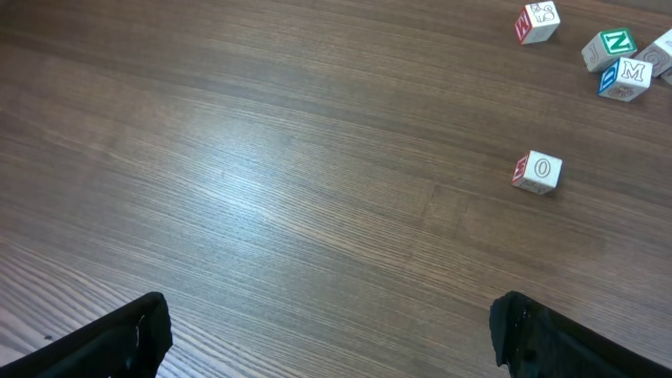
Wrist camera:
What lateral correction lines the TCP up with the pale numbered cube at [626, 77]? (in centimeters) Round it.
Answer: 30 centimeters to the right
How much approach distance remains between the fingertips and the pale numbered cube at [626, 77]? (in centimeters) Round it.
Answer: Roughly 30 centimeters
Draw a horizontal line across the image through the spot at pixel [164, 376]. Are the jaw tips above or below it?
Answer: Above
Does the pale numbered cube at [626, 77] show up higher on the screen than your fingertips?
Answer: Yes
